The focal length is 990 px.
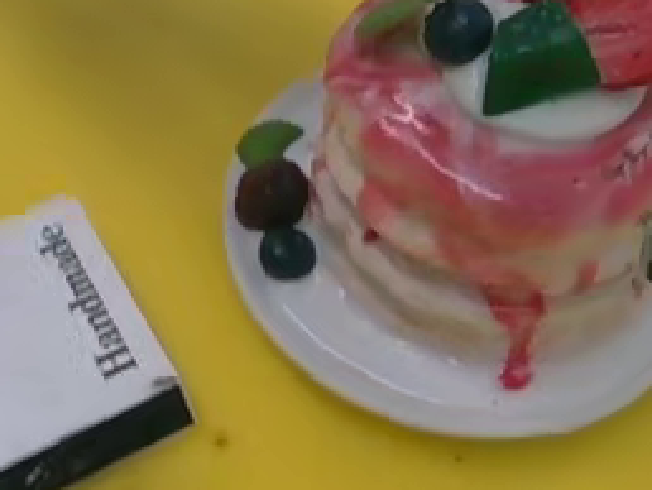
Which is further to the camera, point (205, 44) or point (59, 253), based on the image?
point (205, 44)

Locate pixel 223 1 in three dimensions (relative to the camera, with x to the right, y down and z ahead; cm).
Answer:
(-3.4, -8.0, 32.0)

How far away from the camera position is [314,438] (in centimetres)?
23.7

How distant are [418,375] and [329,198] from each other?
0.046 m

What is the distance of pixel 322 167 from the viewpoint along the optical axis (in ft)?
0.786

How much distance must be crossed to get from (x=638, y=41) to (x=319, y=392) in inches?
4.26

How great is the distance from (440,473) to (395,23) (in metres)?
0.103

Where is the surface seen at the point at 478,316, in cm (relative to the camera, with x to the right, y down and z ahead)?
(3.3, 1.6, 22.6)

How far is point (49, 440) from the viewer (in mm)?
218

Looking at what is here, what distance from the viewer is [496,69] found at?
19.8 centimetres

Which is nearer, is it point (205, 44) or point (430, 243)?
point (430, 243)

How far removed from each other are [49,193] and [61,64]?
0.050 metres

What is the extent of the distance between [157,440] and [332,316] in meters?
0.051

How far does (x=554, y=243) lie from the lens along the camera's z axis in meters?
0.205

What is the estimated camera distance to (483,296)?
22.2 cm

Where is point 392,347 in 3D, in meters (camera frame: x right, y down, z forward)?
(0.015, 0.024, 0.240)

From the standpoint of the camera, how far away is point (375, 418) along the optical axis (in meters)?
0.241

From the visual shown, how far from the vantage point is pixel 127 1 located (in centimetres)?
31.7

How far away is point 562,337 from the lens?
0.770 feet

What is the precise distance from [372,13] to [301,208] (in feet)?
0.176

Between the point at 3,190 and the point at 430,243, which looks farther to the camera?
the point at 3,190
